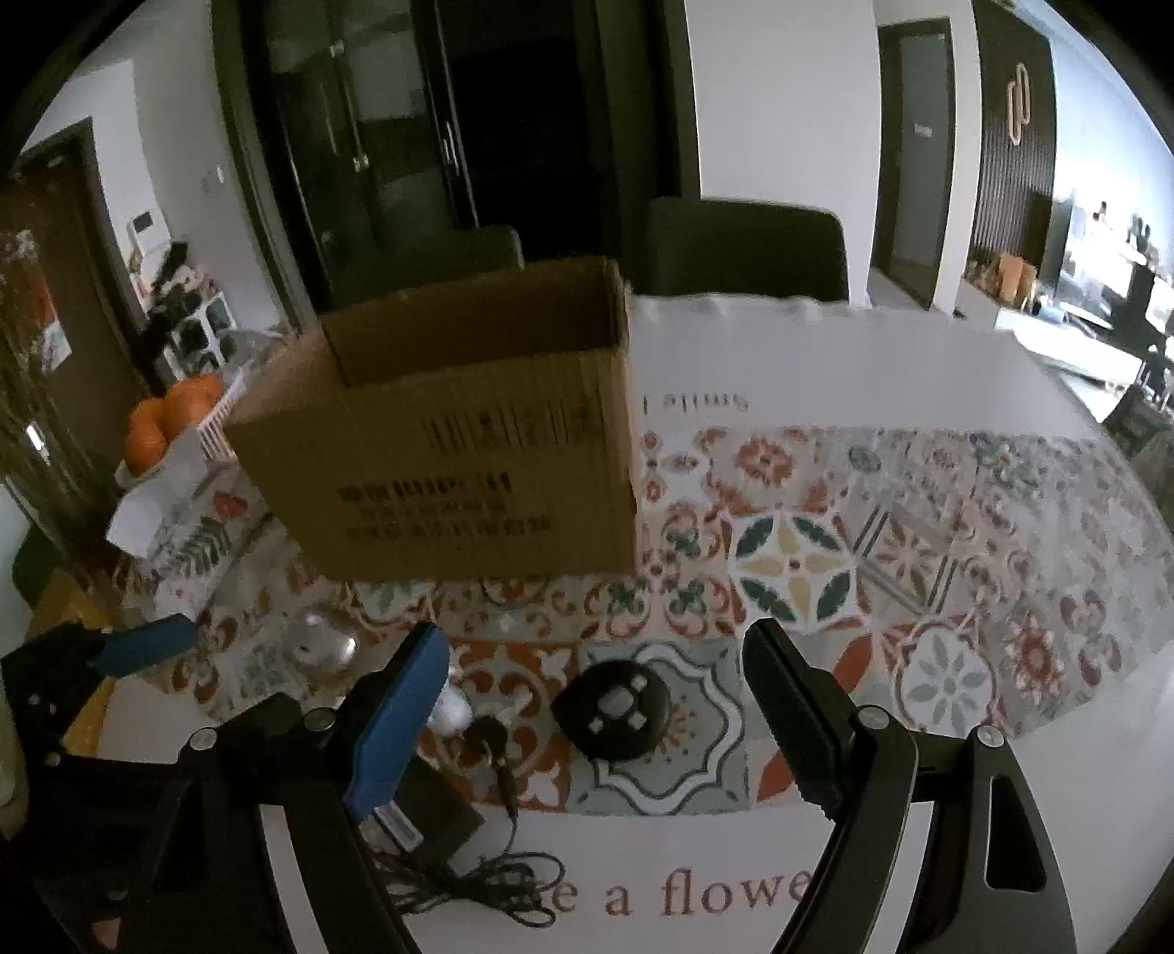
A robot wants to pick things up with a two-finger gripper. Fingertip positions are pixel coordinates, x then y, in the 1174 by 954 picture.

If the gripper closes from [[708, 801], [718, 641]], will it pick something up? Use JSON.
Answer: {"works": false, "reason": "misses"}

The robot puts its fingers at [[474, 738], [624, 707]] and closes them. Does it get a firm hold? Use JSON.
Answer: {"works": false, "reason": "finger_hits_object"}

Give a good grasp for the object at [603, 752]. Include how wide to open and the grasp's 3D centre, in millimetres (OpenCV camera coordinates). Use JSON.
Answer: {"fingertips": [[536, 732], [690, 697]], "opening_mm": 82, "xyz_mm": [10, 110, 216]}

